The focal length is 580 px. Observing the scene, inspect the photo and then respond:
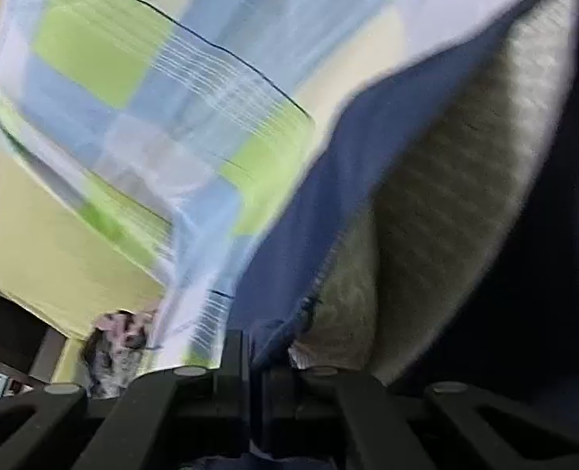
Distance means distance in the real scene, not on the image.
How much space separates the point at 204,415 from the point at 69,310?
4.624ft

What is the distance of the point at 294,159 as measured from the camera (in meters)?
0.603

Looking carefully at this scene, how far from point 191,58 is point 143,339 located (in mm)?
476

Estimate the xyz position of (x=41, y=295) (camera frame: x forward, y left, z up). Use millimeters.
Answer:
(1410, 632, -162)

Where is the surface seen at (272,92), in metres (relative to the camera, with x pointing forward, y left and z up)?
(0.597, 0.016, 0.147)

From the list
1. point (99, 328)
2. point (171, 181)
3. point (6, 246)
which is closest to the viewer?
point (171, 181)

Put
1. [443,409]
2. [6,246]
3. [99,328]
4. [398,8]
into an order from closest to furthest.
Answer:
[443,409], [398,8], [99,328], [6,246]

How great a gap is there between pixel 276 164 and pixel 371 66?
194 millimetres

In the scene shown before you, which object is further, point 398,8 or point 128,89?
point 128,89

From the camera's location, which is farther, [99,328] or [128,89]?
[99,328]

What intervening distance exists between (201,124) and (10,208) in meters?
0.651

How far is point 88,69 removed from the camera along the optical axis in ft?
2.128

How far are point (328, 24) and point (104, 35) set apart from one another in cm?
25.7

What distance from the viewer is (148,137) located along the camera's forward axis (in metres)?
0.715

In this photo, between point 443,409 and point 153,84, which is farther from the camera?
point 153,84

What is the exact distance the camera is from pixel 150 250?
2.894 ft

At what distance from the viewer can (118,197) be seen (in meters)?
0.837

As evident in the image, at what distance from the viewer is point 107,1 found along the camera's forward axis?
1.827 ft

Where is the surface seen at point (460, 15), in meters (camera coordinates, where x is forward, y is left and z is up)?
(0.377, -0.120, 0.150)

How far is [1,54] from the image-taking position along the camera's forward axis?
71.1cm

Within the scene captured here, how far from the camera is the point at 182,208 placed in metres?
0.802

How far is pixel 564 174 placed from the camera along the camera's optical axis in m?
0.188

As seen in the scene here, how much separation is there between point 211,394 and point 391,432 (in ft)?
0.108
